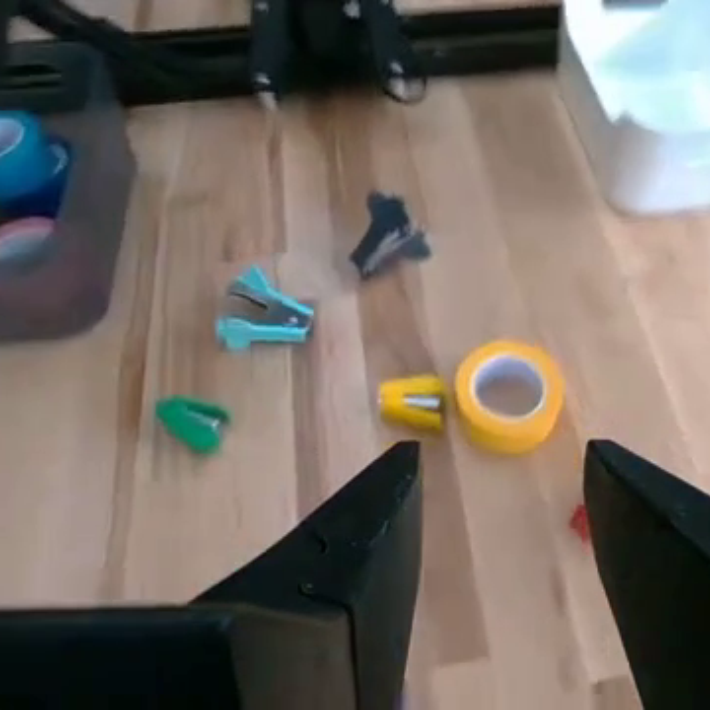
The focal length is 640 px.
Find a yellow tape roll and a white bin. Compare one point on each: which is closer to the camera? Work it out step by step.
Yellow tape roll: pixel (515, 363), depth ≈ 36.6 cm
White bin: pixel (697, 97), depth ≈ 47.4 cm
Compare the depths: 36.6 < 47.4
Answer: yellow tape roll
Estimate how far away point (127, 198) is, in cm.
45.1
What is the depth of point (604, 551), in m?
0.095
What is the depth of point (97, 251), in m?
0.387
